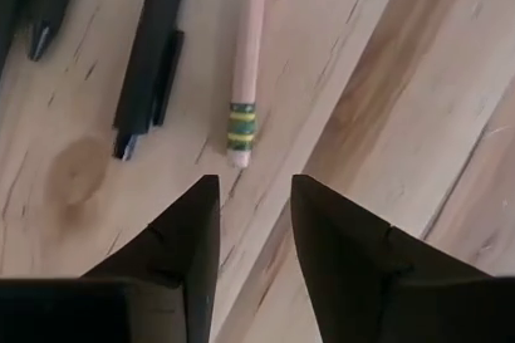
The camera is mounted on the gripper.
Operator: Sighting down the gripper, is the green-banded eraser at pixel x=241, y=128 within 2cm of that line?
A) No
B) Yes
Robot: B)
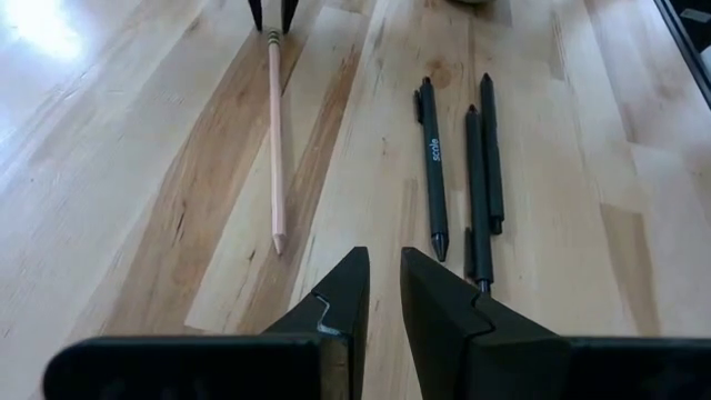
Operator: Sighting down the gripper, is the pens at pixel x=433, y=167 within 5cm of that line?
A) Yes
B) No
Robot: A)
